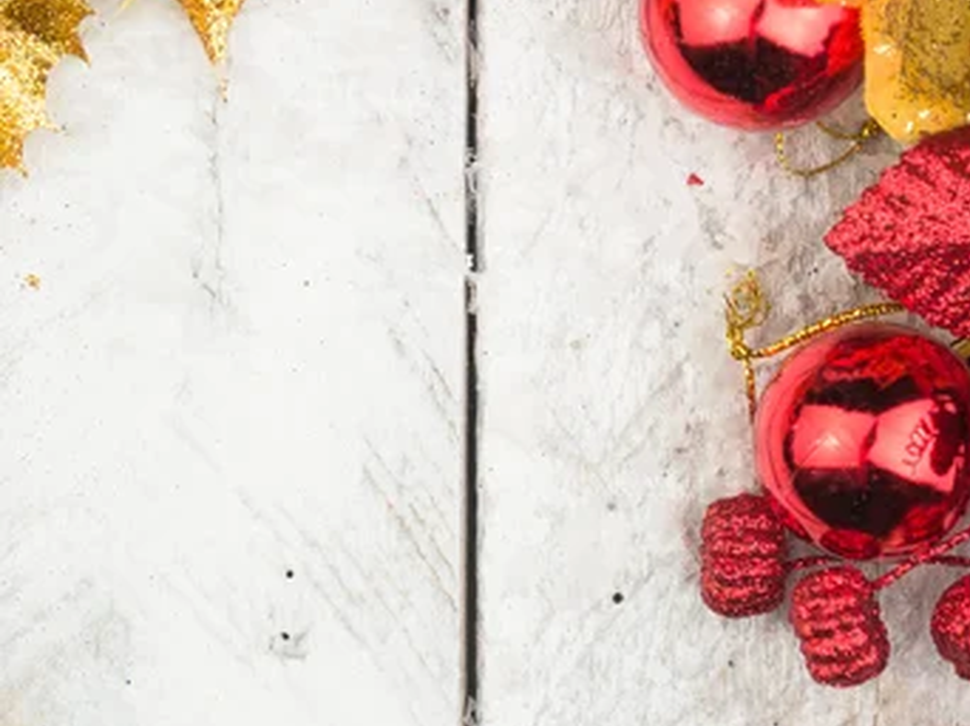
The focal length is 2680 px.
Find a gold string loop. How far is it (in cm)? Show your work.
Position in the image: (758, 310)
Opposite edges: (727, 333), (903, 310)
Size in the image = sqrt((903 - 727)^2 + (333 - 310)^2) = 177 px
Actual size: about 3.2 cm
Distance = focal length * actual size / size in the image = 2680 * 3.2 / 177 = 48.5 cm
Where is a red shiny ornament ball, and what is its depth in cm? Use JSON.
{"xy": [744, 21], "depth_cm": 44.0}
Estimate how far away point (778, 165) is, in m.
0.487
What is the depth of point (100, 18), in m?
0.474
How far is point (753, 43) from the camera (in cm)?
44.1
